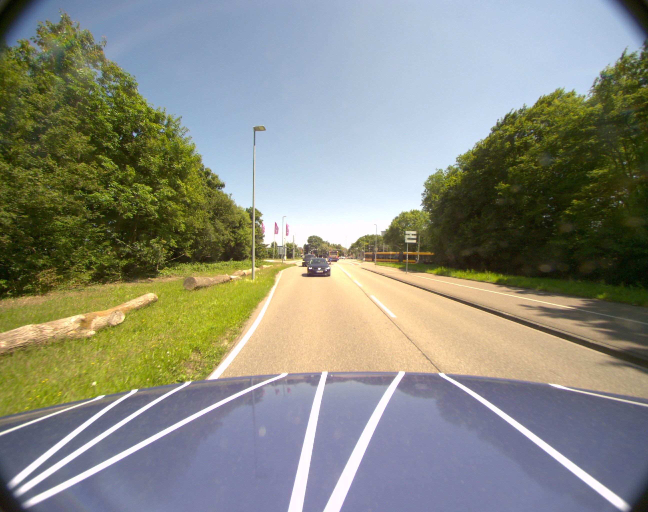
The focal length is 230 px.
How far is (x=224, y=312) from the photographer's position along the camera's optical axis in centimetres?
612

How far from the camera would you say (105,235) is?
507 inches

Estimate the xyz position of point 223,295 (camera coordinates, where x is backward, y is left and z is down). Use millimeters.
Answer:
(-8577, 3844, 1381)

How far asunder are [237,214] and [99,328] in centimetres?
2132

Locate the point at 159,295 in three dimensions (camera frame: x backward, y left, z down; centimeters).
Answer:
(-865, 632, 139)

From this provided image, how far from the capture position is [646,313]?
6.66 m

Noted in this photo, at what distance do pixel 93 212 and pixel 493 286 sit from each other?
22.6 m

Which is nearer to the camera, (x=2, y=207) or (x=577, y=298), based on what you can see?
(x=2, y=207)

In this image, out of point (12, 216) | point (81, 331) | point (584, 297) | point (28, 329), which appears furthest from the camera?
point (584, 297)

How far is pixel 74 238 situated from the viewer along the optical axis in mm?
10933

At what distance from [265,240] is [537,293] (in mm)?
32756

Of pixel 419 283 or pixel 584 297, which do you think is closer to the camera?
pixel 584 297

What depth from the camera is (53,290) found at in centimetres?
767

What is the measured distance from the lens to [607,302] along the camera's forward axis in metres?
7.66

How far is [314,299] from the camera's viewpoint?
346 inches

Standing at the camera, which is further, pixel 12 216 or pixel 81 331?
pixel 12 216

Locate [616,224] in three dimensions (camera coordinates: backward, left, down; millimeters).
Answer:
(-13235, -16923, -1984)

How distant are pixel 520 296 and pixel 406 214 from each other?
246ft

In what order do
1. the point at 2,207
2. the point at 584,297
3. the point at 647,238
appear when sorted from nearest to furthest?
the point at 2,207 → the point at 584,297 → the point at 647,238

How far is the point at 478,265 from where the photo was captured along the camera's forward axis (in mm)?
34102

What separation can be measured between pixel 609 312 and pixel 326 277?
14.4 m

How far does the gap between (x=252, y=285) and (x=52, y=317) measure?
5832 mm

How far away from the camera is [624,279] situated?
1232 centimetres
